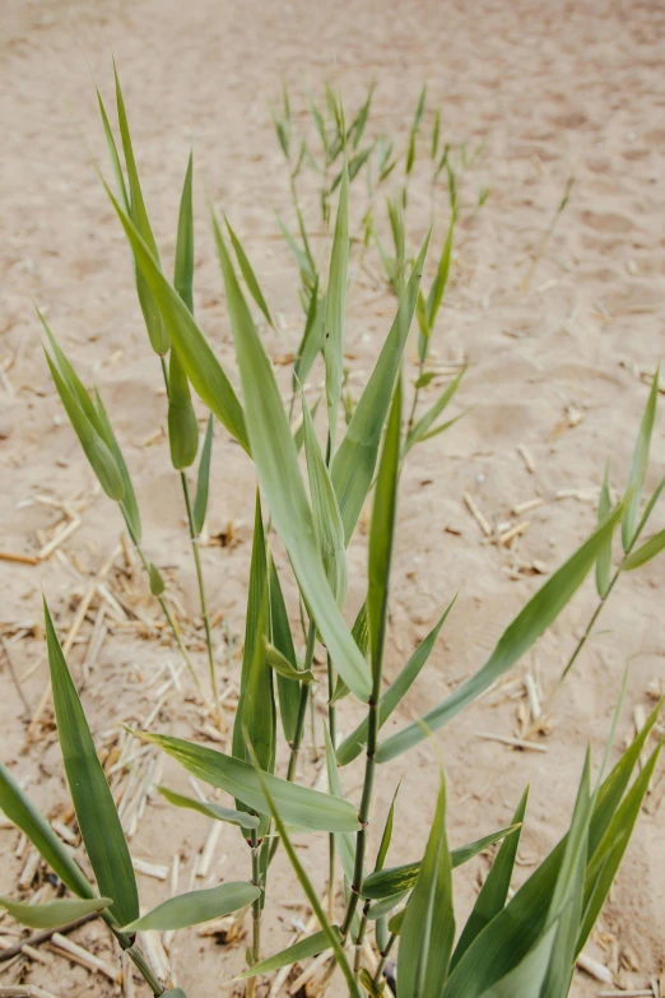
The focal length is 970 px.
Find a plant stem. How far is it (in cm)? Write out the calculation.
Location: (198, 564)
Endpoints: (162, 357), (215, 714)
Apparent span = sqrt((215 - 162)^2 + (714 - 357)^2) = 361 px
True span: about 26.5 cm
Depth = focal length * true span / apparent span = 970 * 26.5 / 361 = 71.2 cm
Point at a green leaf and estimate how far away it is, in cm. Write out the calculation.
Location: (287, 483)
Endpoints: (214, 223), (359, 697)
Apparent span = sqrt((359 - 214)^2 + (697 - 223)^2) = 496 px
True span: about 20.6 cm
Depth = focal length * true span / apparent span = 970 * 20.6 / 496 = 40.3 cm
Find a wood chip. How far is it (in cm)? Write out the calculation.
Location: (512, 741)
Endpoints: (475, 733), (547, 750)
Apparent span = sqrt((547 - 475)^2 + (750 - 733)^2) = 74 px
True span: about 5.8 cm
Depth = focal length * true span / apparent span = 970 * 5.8 / 74 = 76.0 cm
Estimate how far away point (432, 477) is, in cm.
103.2
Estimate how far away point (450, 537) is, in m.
0.94
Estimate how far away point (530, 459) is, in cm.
104.0
